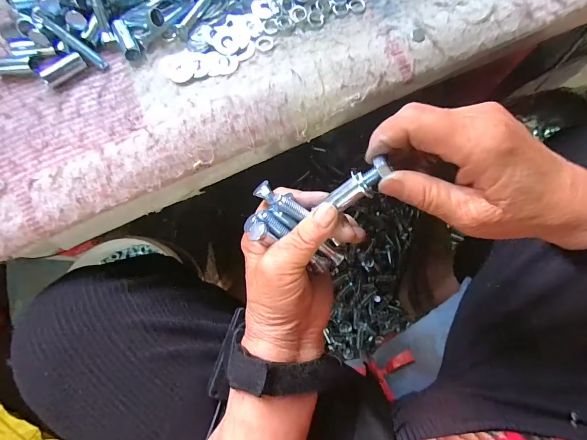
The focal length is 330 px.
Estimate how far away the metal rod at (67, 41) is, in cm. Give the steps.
Edge pixels: (33, 10), (107, 69)
True span ≈ 7.4 cm
Apparent span = √((107 − 33)² + (69 − 10)²) = 95 px
Depth = focal length × true span / apparent span = 330 × 7.4 / 95 = 25.7 cm
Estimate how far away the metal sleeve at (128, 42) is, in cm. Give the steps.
Edge pixels: (116, 19), (136, 60)
True span ≈ 3.7 cm
Apparent span = √((136 − 116)² + (60 − 19)²) = 46 px
Depth = focal length × true span / apparent span = 330 × 3.7 / 46 = 26.5 cm
